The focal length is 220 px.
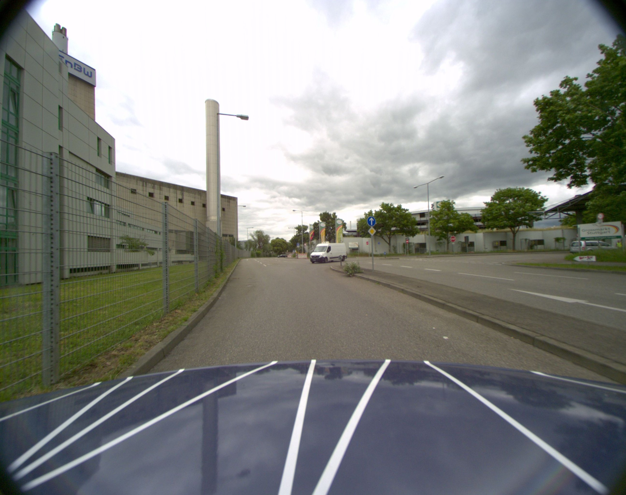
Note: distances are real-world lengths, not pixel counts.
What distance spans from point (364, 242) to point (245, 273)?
127 ft

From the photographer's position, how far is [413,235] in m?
44.6

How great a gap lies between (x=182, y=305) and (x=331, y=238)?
48.2 meters

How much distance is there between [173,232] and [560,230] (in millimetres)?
65001

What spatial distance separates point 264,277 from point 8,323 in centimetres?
1020

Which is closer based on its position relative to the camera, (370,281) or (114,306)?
(114,306)

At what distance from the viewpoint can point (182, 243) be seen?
6.08m

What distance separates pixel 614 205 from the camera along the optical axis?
18.8 meters

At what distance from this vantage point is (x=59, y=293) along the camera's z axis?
337 inches

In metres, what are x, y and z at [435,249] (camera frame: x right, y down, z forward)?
(26.43, -0.09, 47.83)

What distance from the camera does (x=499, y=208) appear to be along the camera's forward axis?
43.2 m

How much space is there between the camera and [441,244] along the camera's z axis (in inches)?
1890

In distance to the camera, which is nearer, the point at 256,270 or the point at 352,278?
the point at 352,278

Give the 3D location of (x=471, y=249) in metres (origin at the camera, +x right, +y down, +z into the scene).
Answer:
(33.13, -0.17, 46.27)

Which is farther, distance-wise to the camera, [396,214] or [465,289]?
[396,214]

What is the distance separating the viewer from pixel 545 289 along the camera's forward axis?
7812 millimetres

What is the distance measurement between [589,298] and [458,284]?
3.61m

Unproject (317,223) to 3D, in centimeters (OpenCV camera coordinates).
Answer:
(87, -637, 5376)

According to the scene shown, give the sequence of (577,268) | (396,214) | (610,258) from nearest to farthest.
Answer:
(577,268) → (610,258) → (396,214)

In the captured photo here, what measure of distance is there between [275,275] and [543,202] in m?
53.6

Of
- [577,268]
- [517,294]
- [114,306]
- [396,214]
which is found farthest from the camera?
[396,214]

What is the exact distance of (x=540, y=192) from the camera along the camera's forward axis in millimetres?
41186

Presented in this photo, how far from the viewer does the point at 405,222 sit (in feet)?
135
